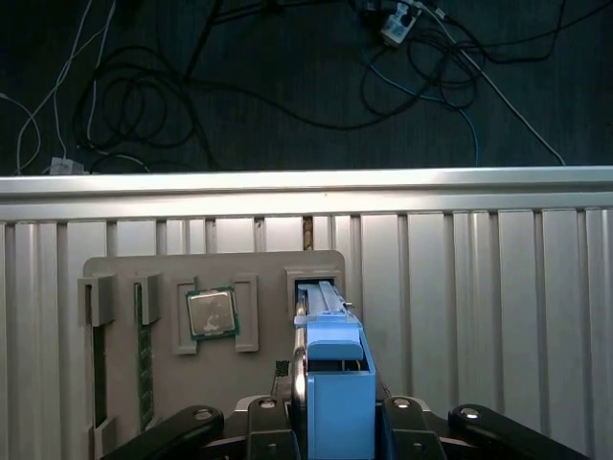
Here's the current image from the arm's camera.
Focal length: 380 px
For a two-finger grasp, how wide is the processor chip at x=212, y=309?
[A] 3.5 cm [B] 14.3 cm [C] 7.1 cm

A

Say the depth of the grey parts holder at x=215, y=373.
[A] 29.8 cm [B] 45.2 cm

A

